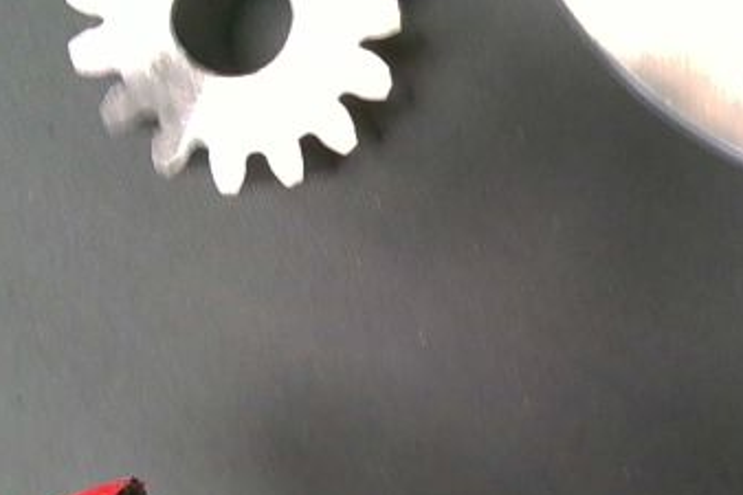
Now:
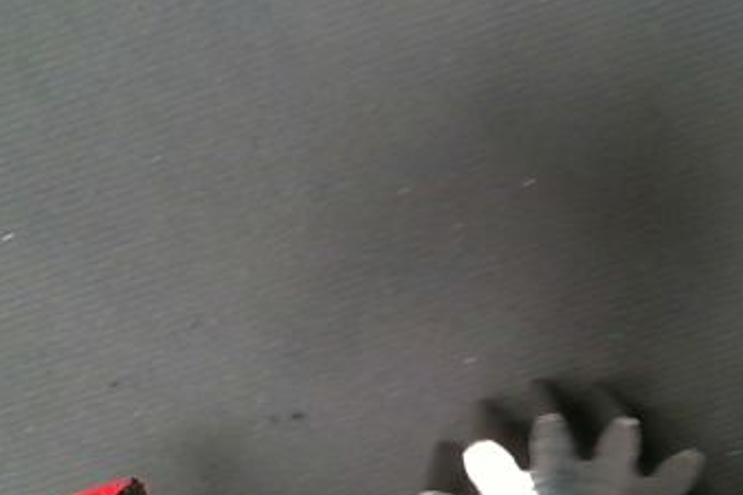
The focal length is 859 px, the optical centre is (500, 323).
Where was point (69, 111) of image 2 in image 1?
out of view
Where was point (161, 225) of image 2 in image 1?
out of view
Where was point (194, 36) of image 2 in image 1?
out of view
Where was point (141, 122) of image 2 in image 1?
out of view
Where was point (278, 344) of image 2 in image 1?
out of view
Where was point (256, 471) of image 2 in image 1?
out of view
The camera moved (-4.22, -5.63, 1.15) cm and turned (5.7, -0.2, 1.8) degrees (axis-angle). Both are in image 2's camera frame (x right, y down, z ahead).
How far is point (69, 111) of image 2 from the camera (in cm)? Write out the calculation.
Match in image 1: out of view, so can't triangulate
Estimated depth ≈ 11.2 cm
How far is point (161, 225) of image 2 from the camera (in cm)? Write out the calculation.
Match in image 1: out of view, so can't triangulate
Estimated depth ≈ 11.3 cm
